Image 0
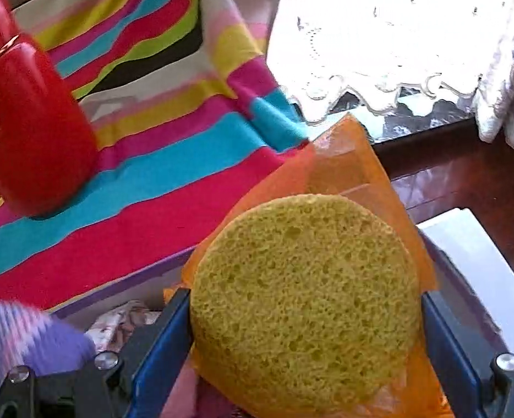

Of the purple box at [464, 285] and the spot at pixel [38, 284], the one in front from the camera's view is the purple box at [464, 285].
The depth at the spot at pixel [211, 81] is 0.38 metres.
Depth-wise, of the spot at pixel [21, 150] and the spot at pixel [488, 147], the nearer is the spot at pixel [21, 150].
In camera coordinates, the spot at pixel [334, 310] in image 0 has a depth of 0.10 metres.
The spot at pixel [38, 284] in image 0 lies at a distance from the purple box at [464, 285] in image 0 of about 0.35 metres.
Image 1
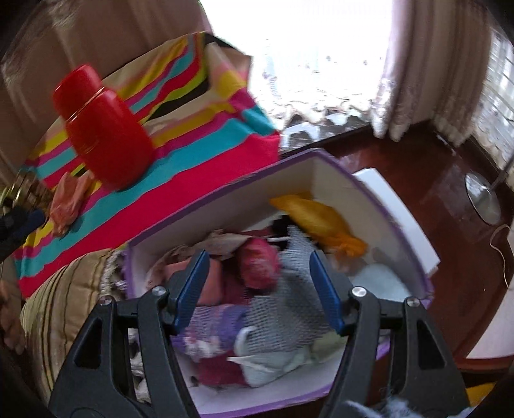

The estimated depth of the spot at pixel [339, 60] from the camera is 0.74 metres.
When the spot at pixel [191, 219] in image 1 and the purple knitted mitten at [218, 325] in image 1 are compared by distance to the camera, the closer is the purple knitted mitten at [218, 325] in image 1.
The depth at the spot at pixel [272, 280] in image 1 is 0.23 metres.
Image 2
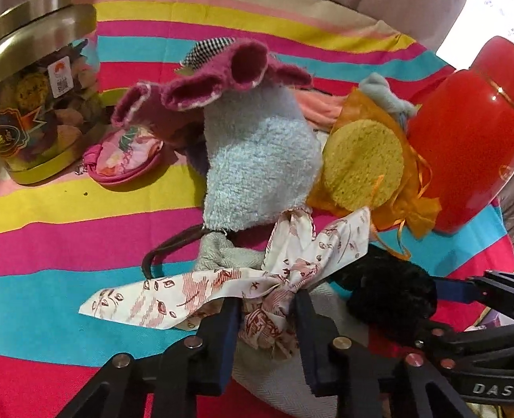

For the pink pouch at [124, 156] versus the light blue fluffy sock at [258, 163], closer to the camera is the light blue fluffy sock.
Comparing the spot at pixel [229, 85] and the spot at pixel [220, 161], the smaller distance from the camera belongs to the spot at pixel [229, 85].
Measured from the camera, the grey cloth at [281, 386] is 0.11 metres away.
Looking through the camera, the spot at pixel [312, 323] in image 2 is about 0.09 metres away.
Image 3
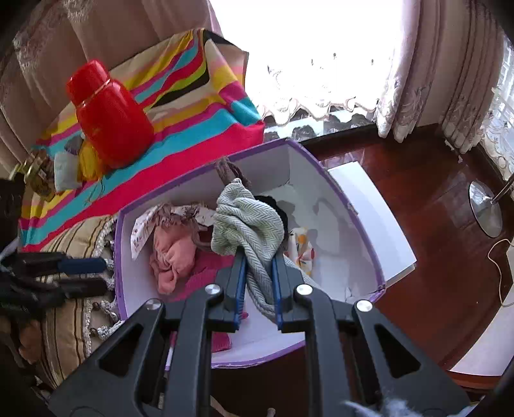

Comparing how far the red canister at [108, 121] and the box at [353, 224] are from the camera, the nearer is the box.
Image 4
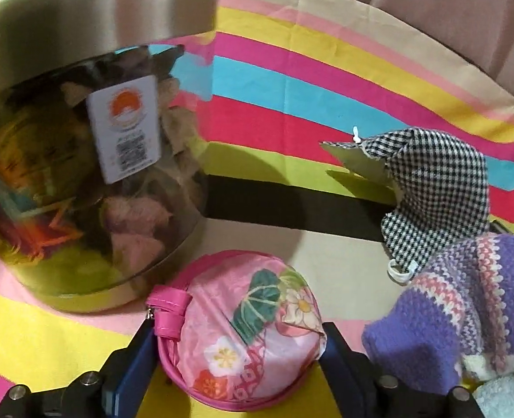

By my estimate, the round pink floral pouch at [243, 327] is 0.09 metres from the camera.
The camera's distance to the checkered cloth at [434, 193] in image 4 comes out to 0.13 metres.
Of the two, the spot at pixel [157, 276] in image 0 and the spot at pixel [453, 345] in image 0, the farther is the spot at pixel [157, 276] in image 0.
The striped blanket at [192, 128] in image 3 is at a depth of 0.35 metres.
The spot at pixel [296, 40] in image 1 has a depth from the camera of 0.61 metres.
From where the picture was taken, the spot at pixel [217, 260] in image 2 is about 0.13 metres away.
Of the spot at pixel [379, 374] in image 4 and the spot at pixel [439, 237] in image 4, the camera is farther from the spot at pixel [439, 237] in image 4.
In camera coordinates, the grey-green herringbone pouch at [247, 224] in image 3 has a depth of 0.12 metres.
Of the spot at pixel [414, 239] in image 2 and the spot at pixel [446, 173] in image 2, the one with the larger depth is the spot at pixel [414, 239] in image 2.
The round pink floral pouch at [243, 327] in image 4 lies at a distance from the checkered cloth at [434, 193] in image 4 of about 0.12 metres.
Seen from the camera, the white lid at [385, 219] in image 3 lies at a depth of 0.30 metres.
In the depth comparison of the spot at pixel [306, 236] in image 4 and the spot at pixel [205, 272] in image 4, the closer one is the spot at pixel [205, 272] in image 4.
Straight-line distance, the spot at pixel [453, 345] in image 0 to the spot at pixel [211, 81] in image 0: 0.38 metres.
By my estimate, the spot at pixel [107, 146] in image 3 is 0.28 metres from the camera.
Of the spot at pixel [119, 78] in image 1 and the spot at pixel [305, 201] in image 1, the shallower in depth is the spot at pixel [305, 201] in image 1.
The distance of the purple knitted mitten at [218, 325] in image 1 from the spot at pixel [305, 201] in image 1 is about 0.19 metres.
